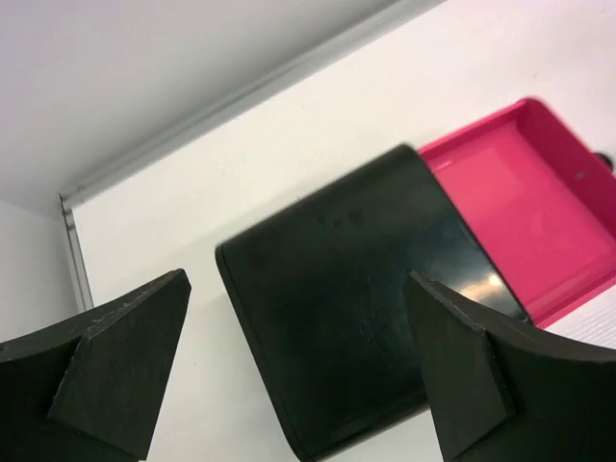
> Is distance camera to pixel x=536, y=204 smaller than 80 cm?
Yes.
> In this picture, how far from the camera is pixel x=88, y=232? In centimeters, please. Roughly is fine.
About 59 cm.
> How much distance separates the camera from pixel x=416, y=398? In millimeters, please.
About 257 mm.
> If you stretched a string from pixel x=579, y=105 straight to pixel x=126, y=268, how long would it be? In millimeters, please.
About 647 mm.
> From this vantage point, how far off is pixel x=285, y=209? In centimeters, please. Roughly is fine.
About 32 cm.
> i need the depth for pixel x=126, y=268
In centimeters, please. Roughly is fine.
About 55 cm.
